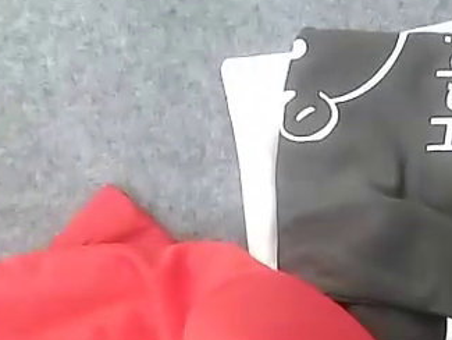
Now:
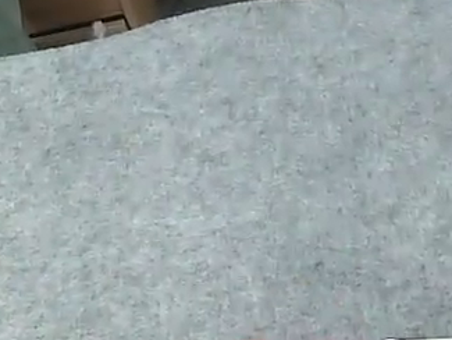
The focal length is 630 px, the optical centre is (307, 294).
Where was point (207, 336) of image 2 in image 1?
[89, 77]
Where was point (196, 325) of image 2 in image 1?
[79, 69]
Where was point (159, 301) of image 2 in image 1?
[45, 55]
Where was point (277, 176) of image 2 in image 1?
out of view
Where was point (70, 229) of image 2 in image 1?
out of view
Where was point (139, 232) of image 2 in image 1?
out of view
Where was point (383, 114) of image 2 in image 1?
out of view
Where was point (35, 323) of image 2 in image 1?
out of view
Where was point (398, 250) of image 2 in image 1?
out of view
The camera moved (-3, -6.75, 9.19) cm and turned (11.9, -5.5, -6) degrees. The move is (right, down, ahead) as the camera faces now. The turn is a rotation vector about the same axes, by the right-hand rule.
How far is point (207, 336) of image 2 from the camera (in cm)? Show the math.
In image 1: (89, 77)
Lens distortion: small
Without the rotation = (89, 77) rotated by (-11.9, 5.5, 6) degrees = (179, 202)
Disparity in y = 202 − 336 = -134 px
Pixels from centre = 202 − 294 = -92 px
Depth = (focal length × move down − pixels from centre × move ahead) / disparity = (630 × (-6.75) − (-92) × 9.19) / (-134) = (-4252.5 − (-845.48)) / (-134) = -3407.02 / (-134) = 25.4 cm
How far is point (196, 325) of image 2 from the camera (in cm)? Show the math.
In image 1: (79, 69)
Lens distortion: small
Without the rotation = (79, 69) rotated by (-11.9, 5.5, 6) degrees = (171, 195)
Disparity in y = 195 − 325 = -130 px
Pixels from centre = 195 − 294 = -99 px
Depth = (focal length × move down − pixels from centre × move ahead) / disparity = (630 × (-6.75) − (-99) × 9.19) / (-130) = (-4252.5 − (-909.81)) / (-130) = -3342.69 / (-130) = 25.7 cm
